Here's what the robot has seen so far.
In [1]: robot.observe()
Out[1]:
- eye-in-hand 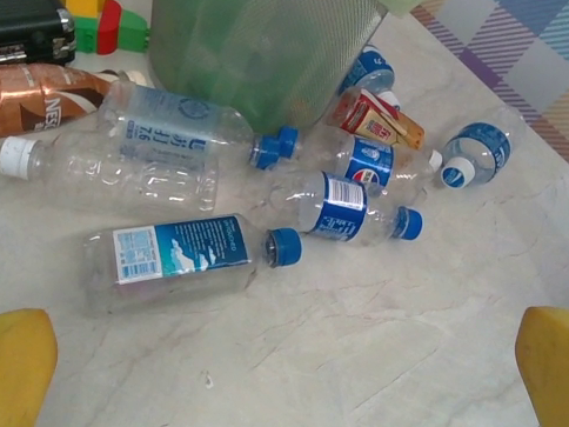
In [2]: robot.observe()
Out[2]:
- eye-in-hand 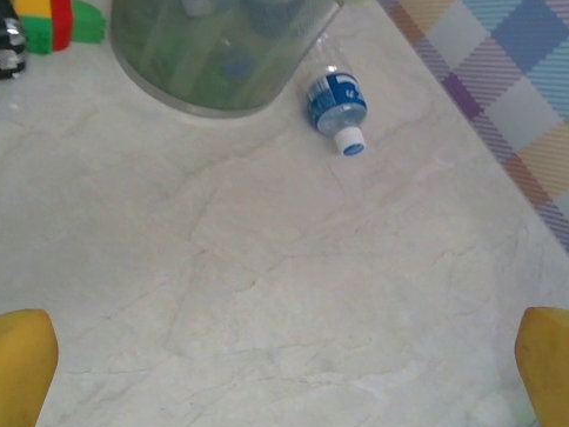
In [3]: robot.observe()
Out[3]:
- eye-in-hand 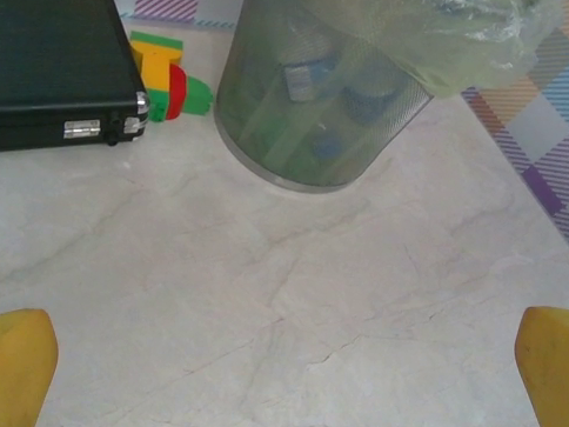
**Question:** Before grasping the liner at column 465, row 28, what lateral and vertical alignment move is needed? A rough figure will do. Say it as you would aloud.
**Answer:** fourteen centimetres to the right and one centimetre up

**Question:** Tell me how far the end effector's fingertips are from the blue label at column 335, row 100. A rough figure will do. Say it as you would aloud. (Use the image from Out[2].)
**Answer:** forty-four centimetres

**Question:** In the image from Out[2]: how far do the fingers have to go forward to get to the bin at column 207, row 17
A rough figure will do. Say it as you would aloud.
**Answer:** thirty-four centimetres

